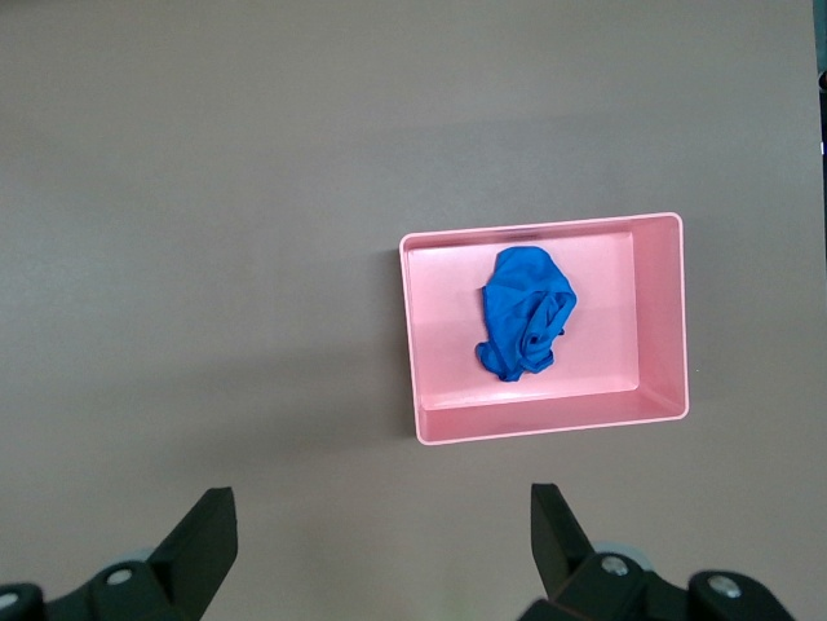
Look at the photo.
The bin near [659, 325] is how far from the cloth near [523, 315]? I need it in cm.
16.9
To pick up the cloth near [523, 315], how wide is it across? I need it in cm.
10.8
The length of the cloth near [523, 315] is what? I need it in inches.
6.6
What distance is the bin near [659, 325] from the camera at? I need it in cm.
61.9
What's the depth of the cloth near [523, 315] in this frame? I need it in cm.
62.3
